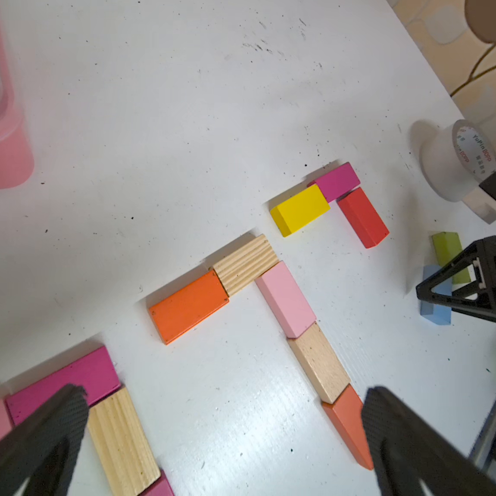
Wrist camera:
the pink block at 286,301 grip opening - 0.031 m
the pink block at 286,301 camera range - 0.257 m
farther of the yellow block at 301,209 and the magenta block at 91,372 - the yellow block
